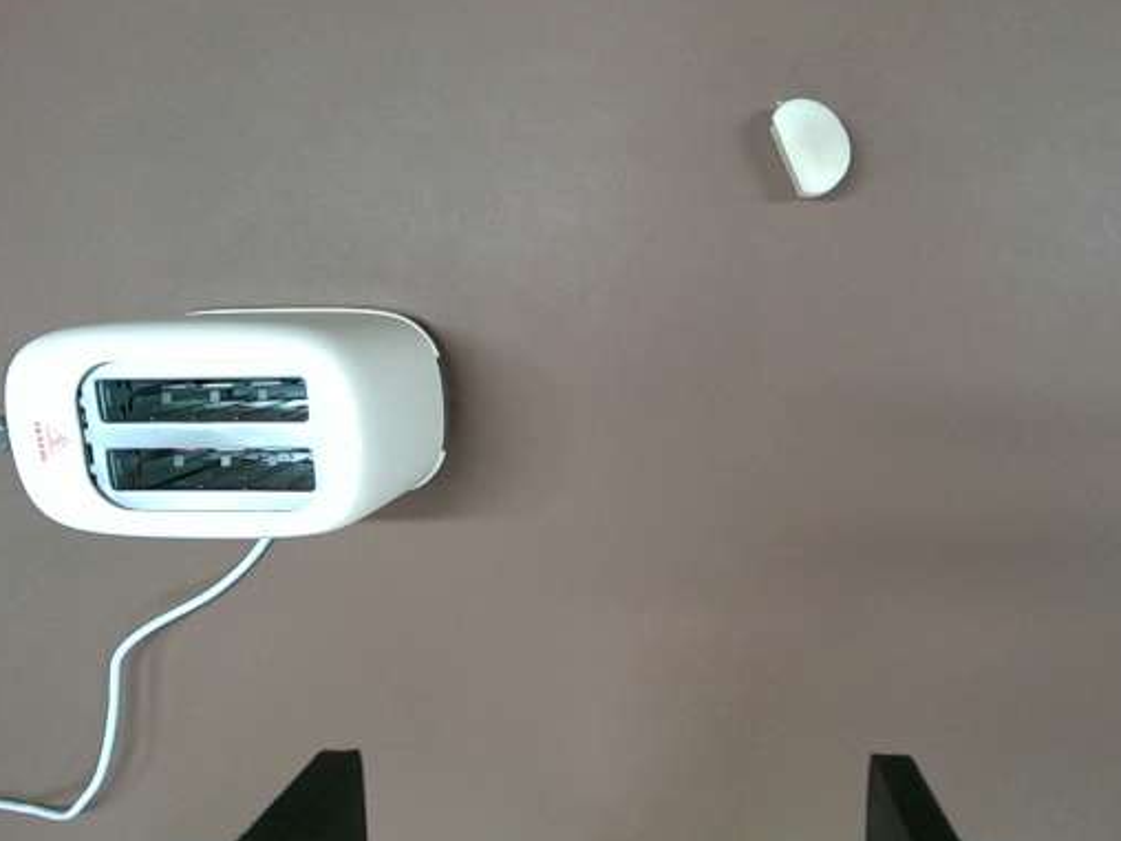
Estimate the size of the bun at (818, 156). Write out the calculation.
Actual size ≈ 6.2 cm
Endpoints: (795, 100), (832, 188)
Size in pixels = √((832 - 795)² + (188 - 100)²) = 95 px
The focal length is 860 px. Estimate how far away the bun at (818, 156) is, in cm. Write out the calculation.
Distance from the camera = focal length × actual size / size in pixels = 860 × 6.2 / 95 = 56.1 cm
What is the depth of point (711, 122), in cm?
59.3
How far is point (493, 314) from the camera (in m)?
0.630
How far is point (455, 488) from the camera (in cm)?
66.1
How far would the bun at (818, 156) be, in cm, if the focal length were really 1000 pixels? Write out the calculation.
Distance from the camera = focal length × actual size / size in pixels = 1000 × 6.2 / 95 = 65.3 cm
